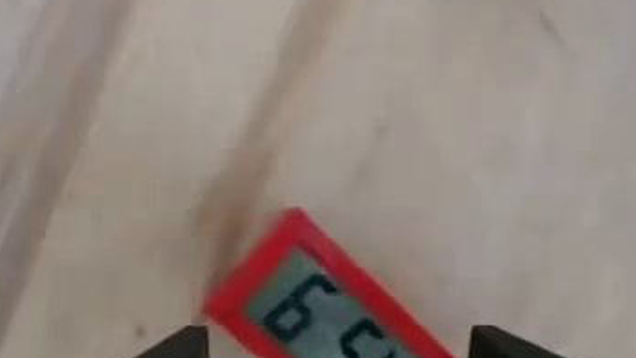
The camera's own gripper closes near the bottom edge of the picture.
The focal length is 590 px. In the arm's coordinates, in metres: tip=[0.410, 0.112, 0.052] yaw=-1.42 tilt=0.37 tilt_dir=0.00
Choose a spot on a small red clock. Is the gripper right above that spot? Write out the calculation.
Small red clock: at (300, 306)
Going straight down, the gripper lands at: (323, 332)
Error right in the picture ~ -0.005 m
Error up in the picture ~ 0.006 m
Picture right, in the arm's axes = (cos(yaw), sin(yaw)) = (cos(-1.42), sin(-1.42)) = (0.150, -0.989)
Picture up, in the arm's axes = (-sin(yaw), cos(yaw)) = (0.989, 0.150)
Move = error right * picture right + error up * picture up = -0.005 * (0.150, -0.989) + 0.006 * (0.989, 0.150) = (0.005, 0.006) m
New position = tip + move = (0.410, 0.112) + (0.005, 0.006) = (0.415, 0.118) m
Distance to move = sqrt(0.005**2 + 0.006**2) = 0.008 m
Lined up (within 0.02 m)? 0.008 < 0.02, so yes
